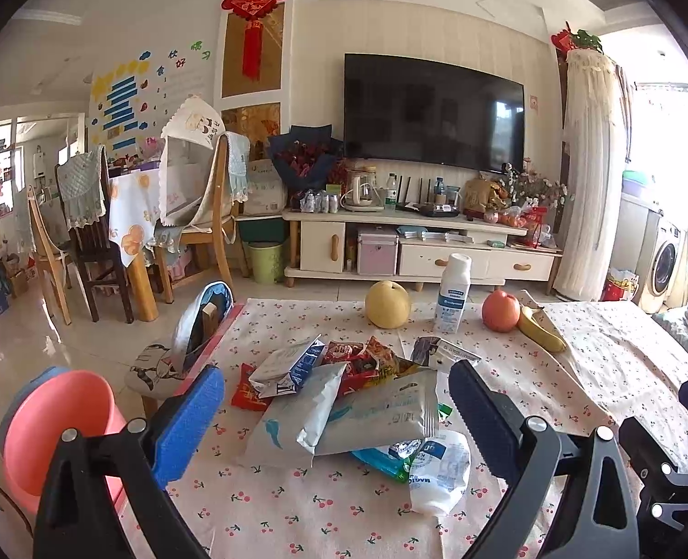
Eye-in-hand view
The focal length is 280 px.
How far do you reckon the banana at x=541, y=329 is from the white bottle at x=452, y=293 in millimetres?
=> 195 millimeters.
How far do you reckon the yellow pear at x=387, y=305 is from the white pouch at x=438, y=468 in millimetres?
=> 280 millimeters.
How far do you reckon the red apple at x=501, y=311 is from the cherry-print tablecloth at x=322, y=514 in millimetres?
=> 434 millimeters.
